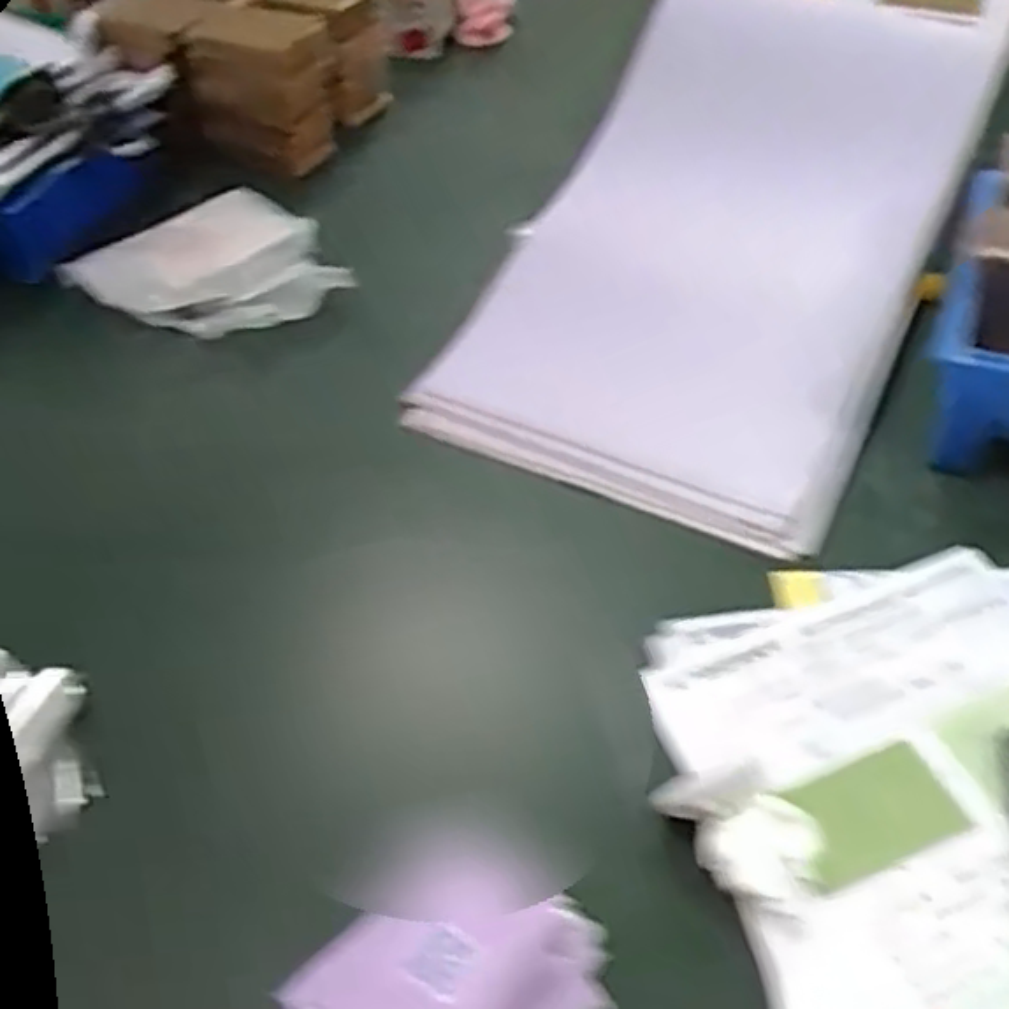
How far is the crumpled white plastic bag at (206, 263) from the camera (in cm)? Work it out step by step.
Edge pixels: (59, 269), (354, 284)
Physical span ≈ 21.0 cm
Span in the image = √((354 - 59)² + (284 - 269)²) = 295 px
Focal length ≈ 1070 px
Depth = focal length × physical span / span in the image = 1070 × 21.0 / 295 = 76.2 cm
